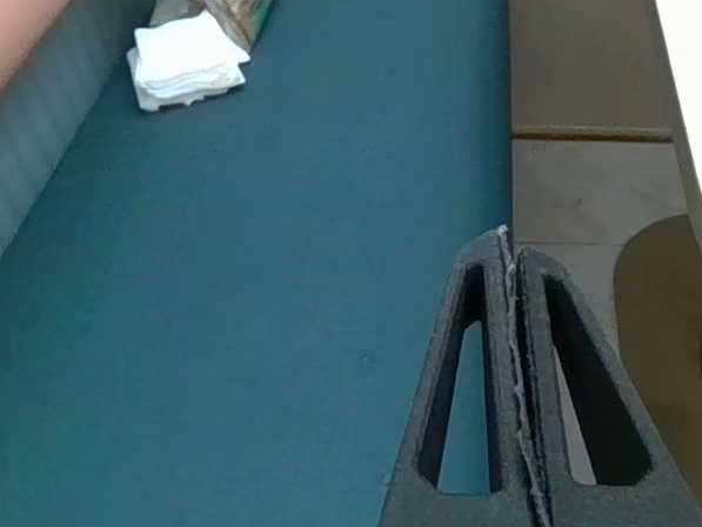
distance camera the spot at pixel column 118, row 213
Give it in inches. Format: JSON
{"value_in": 34.5}
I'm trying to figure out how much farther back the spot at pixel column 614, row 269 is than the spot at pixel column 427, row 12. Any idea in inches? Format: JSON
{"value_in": 7.1}
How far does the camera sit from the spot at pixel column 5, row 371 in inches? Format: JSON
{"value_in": 28.8}
